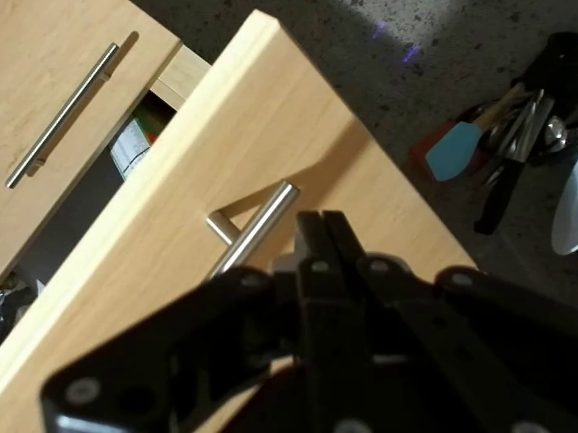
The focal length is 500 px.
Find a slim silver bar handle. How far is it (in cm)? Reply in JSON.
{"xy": [97, 73], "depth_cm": 55.7}
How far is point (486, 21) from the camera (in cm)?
79.2
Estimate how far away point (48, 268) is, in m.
0.658
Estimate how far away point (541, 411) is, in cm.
7.3
